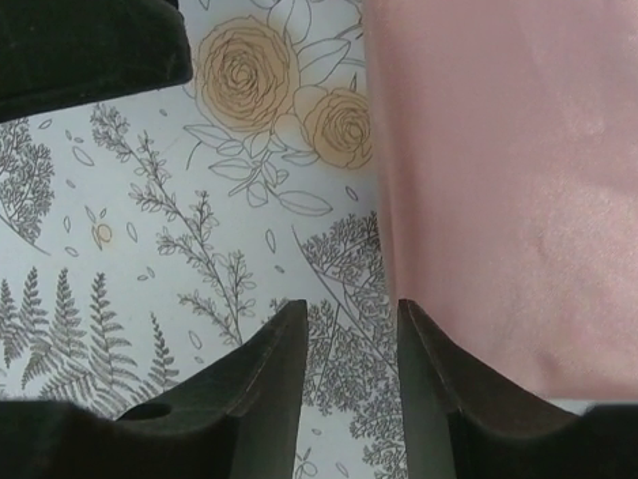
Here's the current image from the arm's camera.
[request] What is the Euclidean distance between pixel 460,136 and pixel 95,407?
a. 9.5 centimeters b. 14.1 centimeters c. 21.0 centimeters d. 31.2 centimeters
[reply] c. 21.0 centimeters
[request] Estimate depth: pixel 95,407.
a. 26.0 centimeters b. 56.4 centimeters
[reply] a. 26.0 centimeters
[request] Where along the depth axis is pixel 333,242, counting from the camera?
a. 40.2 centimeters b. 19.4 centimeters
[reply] b. 19.4 centimeters
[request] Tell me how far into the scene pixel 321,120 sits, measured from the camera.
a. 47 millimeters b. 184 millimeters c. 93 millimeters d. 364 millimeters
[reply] b. 184 millimeters
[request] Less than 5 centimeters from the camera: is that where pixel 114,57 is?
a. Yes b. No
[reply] b. No
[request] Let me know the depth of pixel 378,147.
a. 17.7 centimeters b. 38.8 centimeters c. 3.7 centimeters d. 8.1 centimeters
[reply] a. 17.7 centimeters
